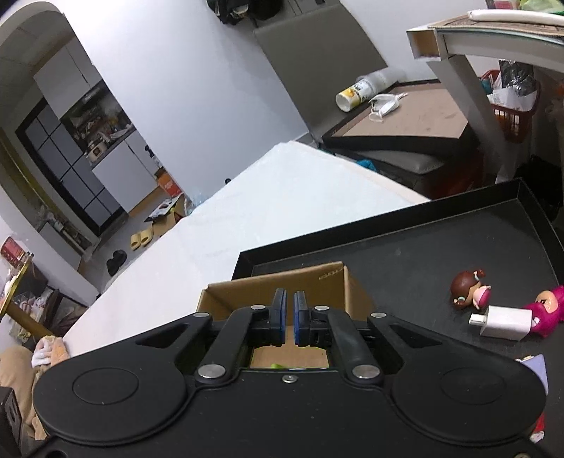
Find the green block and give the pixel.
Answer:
(279, 366)

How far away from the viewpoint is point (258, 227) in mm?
482

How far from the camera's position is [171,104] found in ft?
4.131

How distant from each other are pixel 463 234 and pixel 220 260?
1.288 ft

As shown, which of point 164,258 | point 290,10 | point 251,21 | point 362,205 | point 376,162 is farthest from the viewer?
point 251,21

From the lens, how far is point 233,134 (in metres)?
1.502

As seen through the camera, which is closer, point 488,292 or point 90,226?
point 488,292

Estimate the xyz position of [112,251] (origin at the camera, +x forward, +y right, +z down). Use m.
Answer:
(2.170, -1.748, 0.165)

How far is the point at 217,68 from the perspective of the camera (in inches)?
49.85

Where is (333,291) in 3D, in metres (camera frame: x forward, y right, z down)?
(0.229, 0.039, 0.051)

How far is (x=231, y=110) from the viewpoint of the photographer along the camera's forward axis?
142.9cm

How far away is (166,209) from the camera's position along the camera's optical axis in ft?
4.955

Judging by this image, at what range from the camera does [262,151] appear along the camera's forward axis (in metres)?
1.633

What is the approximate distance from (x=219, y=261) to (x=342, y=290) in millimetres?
297

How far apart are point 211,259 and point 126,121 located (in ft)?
8.634

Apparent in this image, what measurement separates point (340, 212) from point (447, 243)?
0.581ft

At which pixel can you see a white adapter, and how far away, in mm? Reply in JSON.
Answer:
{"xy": [500, 322], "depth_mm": 161}

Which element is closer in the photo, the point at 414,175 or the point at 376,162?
the point at 414,175

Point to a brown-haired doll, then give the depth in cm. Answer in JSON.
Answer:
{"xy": [469, 288], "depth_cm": 20.3}

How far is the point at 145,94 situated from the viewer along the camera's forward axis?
115.8 cm
